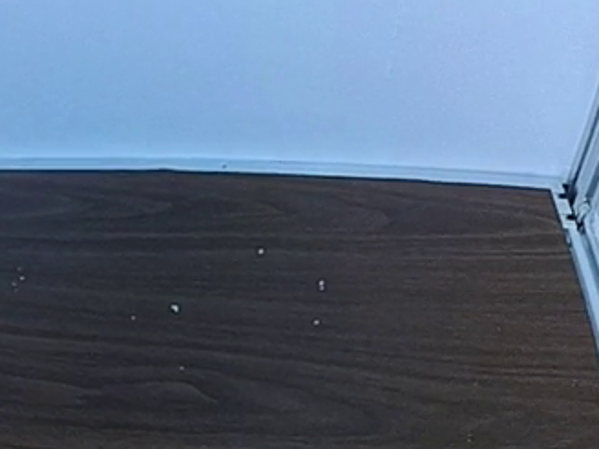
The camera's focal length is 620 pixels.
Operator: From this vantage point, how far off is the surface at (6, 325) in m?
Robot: Approximately 0.437 m.
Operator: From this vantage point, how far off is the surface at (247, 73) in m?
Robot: Approximately 0.530 m.
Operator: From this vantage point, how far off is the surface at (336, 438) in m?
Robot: Approximately 0.384 m.
